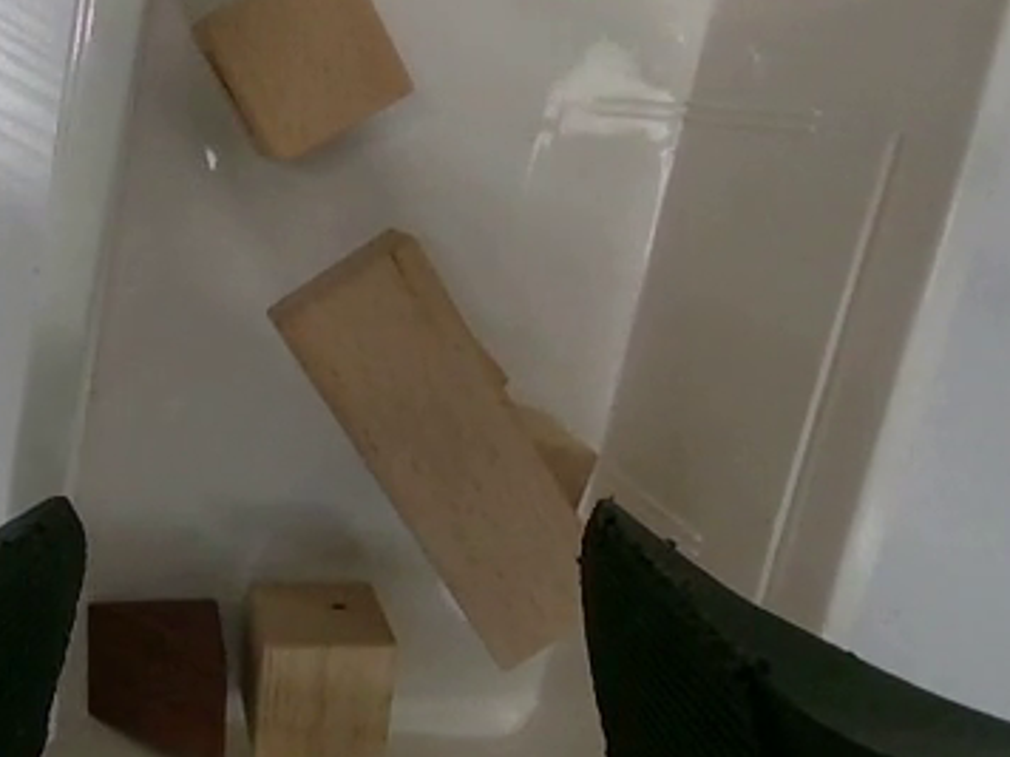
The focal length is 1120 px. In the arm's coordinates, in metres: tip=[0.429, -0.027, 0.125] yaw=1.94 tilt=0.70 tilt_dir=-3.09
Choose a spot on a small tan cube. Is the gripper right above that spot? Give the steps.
Small tan cube: pixel (302, 55)
Where the gripper would land: (224, 363)
Error right in the picture ≈ 0.011 m
Error up in the picture ≈ 0.064 m
Picture right, in the arm's axes = (cos(yaw), sin(yaw)) = (cos(1.94), sin(1.94)) = (-0.361, 0.933)
Picture up, in the arm's axes = (-sin(yaw), cos(yaw)) = (-0.933, -0.361)
Move = error right · picture right + error up · picture up = 0.011 · (-0.361, 0.933) + 0.064 · (-0.933, -0.361) = (-0.064, -0.013) m
New position = tip + move = (0.429, -0.027) + (-0.064, -0.013) = (0.365, -0.040) m
Length of the move = √((-0.064)² + (-0.013)²) = 0.065 m
Lined up (within 0.02 m)? 0.065 ≥ 0.02, so no
